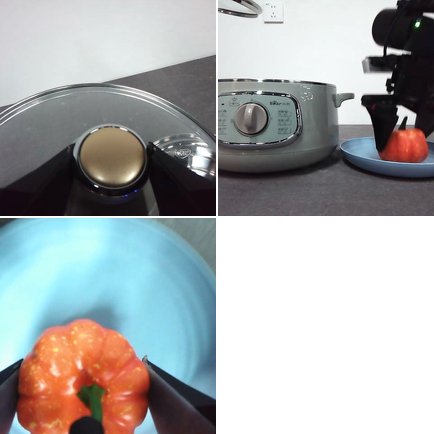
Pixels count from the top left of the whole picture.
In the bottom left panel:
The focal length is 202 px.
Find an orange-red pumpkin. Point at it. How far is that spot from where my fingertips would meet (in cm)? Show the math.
Where the fingertips would meet: at (82, 364), depth ~ 13.4 cm
Orange-red pumpkin: at (79, 371), depth ~ 10.3 cm
Ahead = object depth - fingertip depth = 10.3 - 13.4 = -3.1 cm
Right of the fingertips ~ -0.2 cm
Down from the fingertips ~ -0.2 cm
Total distance = sqrt(ahead**2 + right**2 + down**2) = sqrt((-3.1)**2 + (-0.2)**2 + (-0.2)**2) = 3.1 cm
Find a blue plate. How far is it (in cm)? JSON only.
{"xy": [79, 272], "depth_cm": 16.2}
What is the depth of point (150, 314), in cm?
16.6
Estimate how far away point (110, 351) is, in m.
0.11
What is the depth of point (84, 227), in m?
0.15
